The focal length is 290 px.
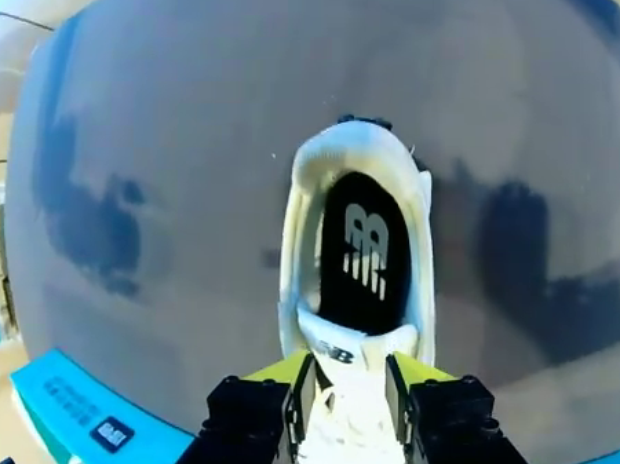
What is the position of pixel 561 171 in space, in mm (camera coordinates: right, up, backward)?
(204, 54, -170)

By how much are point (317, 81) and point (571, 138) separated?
22.3 centimetres

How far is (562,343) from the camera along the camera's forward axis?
180 mm

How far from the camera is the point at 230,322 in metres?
0.254

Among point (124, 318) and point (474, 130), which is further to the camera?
point (124, 318)

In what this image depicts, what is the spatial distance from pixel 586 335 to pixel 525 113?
220 millimetres

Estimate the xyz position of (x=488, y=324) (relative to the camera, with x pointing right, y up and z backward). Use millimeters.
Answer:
(145, -76, -198)

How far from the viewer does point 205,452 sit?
0.057 metres

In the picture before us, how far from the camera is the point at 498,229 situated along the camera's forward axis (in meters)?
0.190

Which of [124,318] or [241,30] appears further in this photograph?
[124,318]

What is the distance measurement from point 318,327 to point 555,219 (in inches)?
8.19

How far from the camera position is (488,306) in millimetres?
197

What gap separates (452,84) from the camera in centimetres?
18.8

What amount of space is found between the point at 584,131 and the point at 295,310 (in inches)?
10.98

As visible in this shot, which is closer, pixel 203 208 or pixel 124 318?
pixel 203 208

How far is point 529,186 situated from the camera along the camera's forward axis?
0.591 feet

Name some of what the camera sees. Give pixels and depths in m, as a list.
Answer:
- shoe [357,248]: 0.179 m

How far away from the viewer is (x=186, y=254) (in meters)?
0.257
